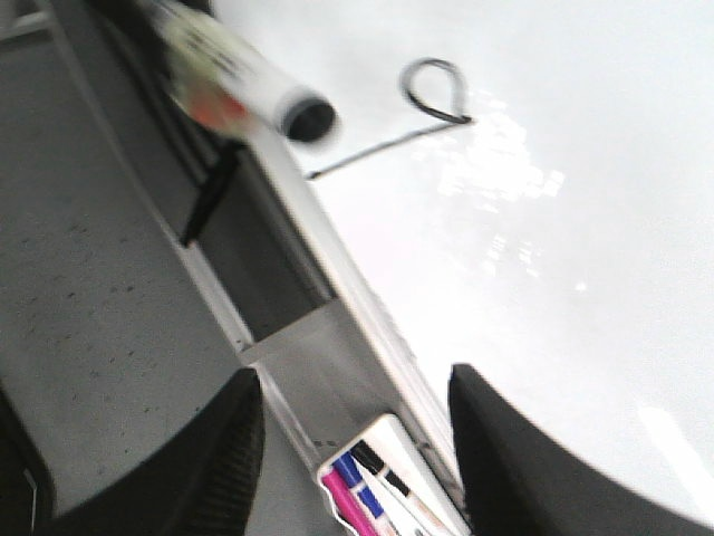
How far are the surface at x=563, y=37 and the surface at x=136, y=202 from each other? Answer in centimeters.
101.7 centimeters
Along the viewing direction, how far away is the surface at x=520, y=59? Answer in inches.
11.1 inches
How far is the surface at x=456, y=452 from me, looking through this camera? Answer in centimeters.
11.2 centimeters
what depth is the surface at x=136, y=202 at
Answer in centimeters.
112.2 centimeters
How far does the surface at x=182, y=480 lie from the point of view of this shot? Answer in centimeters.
7.2 centimeters
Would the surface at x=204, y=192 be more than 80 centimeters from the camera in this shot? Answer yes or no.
No
